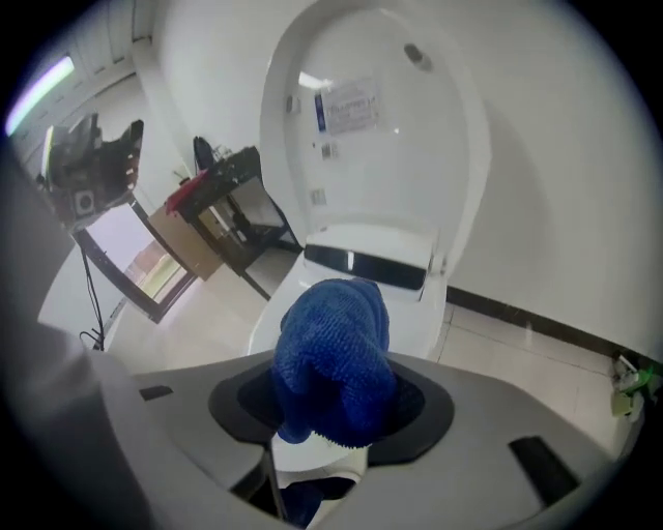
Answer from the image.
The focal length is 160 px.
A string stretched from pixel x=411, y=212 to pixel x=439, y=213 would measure 5.1 cm.
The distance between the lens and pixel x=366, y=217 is 34.3 cm.
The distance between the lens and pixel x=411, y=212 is 27.0 cm.
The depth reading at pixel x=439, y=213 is 23.7 cm.
